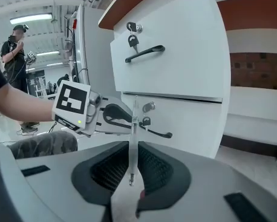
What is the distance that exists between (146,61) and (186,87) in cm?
10.2

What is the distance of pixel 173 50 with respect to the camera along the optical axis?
0.13m

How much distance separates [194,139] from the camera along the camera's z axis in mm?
175

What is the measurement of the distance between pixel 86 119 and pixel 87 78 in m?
0.94

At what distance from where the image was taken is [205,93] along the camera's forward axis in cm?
12.4

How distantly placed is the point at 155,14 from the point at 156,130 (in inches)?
10.83

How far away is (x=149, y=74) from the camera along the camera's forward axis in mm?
190

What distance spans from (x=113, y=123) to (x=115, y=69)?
0.18 m

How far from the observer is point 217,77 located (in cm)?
10.4

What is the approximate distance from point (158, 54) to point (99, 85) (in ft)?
3.37

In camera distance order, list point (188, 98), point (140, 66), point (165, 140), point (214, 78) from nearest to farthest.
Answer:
point (214, 78), point (188, 98), point (140, 66), point (165, 140)

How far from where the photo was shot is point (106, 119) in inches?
8.67

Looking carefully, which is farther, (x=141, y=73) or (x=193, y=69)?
(x=141, y=73)

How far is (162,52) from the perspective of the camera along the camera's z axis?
0.15 m

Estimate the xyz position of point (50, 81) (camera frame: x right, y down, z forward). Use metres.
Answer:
(-4.721, -1.407, 3.507)

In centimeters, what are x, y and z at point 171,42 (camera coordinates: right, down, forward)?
(6.0, -11.8, 13.0)

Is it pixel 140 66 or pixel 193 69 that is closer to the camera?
pixel 193 69

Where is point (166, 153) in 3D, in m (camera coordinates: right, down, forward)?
(0.025, 0.040, 0.082)

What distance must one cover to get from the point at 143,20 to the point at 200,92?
194mm

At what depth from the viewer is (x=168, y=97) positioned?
0.19 m

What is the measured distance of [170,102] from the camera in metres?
0.19

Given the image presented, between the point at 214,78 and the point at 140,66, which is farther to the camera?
the point at 140,66

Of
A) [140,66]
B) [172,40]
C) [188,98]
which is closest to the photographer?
[172,40]
